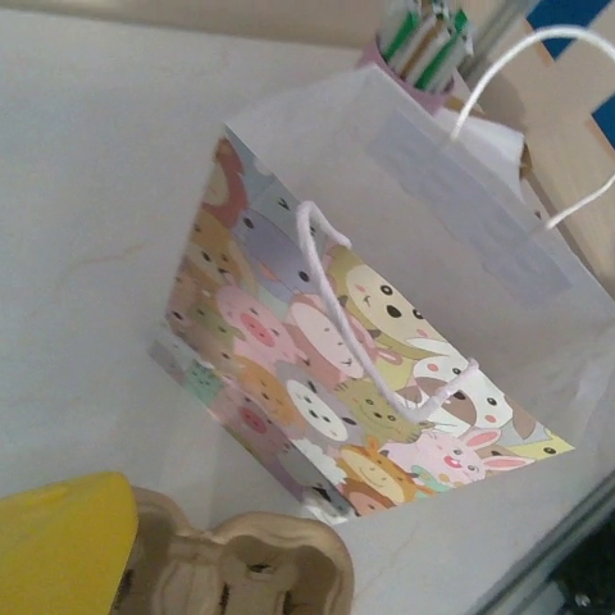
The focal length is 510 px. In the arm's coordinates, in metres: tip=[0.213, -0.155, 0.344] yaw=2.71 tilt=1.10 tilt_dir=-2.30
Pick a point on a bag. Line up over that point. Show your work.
Bag: pixel (349, 372)
Going straight down, the gripper lands at: (152, 585)
Error right in the image ≈ 0.062 m
Error up in the image ≈ 0.098 m
Image right, in the arm's axes = (cos(yaw), sin(yaw)) = (cos(2.71), sin(2.71)) = (-0.908, 0.418)
Image up, in the arm's axes = (-sin(yaw), cos(yaw)) = (-0.418, -0.908)
Move = error right · image right + error up · image up = 0.062 · (-0.908, 0.418) + 0.098 · (-0.418, -0.908) = (-0.097, -0.063) m
Target = tip + move = (0.213, -0.155) + (-0.097, -0.063) = (0.116, -0.218) m
Distance to move = √((-0.097)² + (-0.063)²) = 0.116 m
Lined up before moving (within 0.02 m)? 0.116 ≥ 0.02, so no
